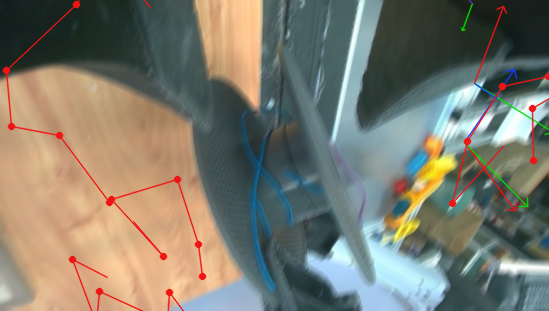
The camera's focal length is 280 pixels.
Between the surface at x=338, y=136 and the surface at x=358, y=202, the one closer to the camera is the surface at x=338, y=136.
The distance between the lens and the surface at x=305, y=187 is 19.9 cm.
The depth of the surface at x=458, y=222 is 290.1 cm.
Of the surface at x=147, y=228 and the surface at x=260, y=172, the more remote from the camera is the surface at x=147, y=228.
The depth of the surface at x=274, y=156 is 20.3 cm.
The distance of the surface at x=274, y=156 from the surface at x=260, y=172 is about 1.6 cm.
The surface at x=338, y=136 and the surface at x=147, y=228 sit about 38.9 cm from each other.
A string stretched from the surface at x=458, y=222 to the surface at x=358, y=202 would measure 279.9 cm.
